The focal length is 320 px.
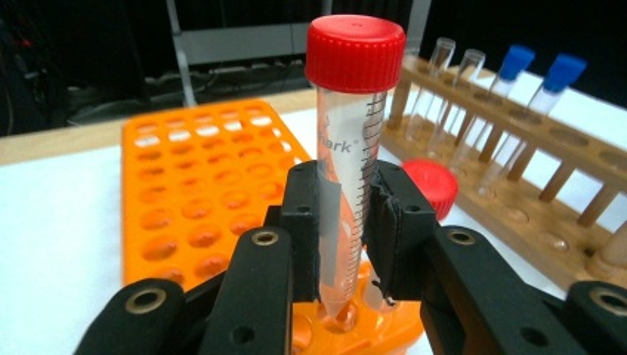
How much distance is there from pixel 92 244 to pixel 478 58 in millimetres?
314

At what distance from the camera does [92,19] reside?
4.450ft

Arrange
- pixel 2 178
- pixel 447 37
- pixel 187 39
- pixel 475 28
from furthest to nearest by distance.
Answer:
1. pixel 187 39
2. pixel 447 37
3. pixel 475 28
4. pixel 2 178

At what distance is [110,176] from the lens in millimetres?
282

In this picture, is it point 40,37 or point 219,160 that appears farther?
point 40,37

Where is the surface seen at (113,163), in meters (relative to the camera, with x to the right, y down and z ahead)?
(-0.187, -0.014, 0.297)

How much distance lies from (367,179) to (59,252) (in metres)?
0.237

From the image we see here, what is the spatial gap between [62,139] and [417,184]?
410 mm

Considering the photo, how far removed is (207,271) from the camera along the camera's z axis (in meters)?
0.156

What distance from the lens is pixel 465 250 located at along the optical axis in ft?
0.219

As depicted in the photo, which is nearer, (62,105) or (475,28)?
(475,28)

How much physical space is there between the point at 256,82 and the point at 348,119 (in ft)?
6.787

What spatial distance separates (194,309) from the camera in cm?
6.5

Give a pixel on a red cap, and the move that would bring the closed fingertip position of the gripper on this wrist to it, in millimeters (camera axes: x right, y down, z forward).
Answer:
(355, 56), offset (-2, -29, -58)

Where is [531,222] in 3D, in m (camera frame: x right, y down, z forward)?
(0.164, 0.034, 0.240)

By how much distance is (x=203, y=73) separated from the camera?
2.050 metres

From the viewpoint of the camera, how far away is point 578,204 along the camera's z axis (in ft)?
0.922

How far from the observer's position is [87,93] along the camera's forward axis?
5.861 feet
